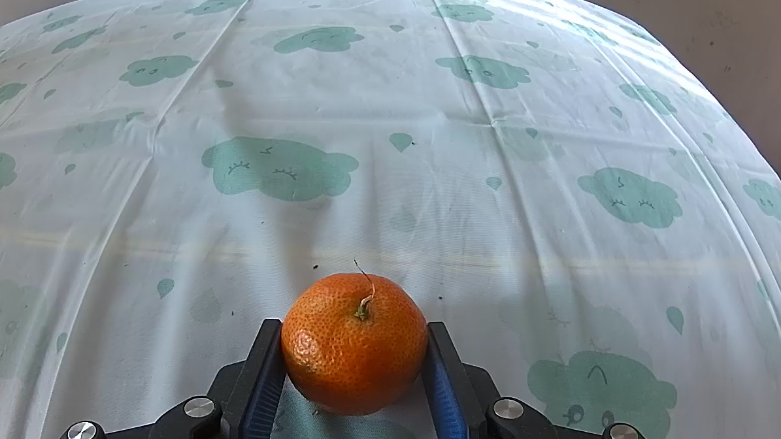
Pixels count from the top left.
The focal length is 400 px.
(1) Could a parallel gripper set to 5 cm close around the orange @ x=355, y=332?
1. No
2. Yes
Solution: 2
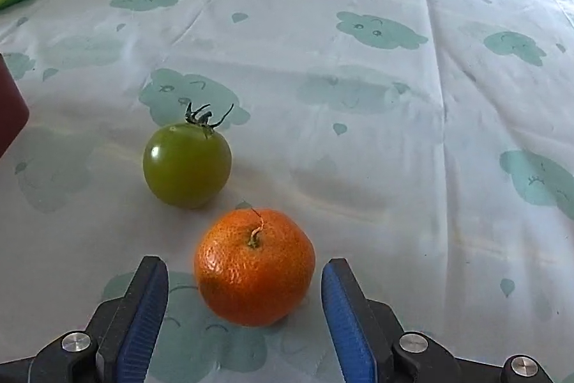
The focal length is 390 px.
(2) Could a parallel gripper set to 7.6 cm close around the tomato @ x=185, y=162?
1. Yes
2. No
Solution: 1
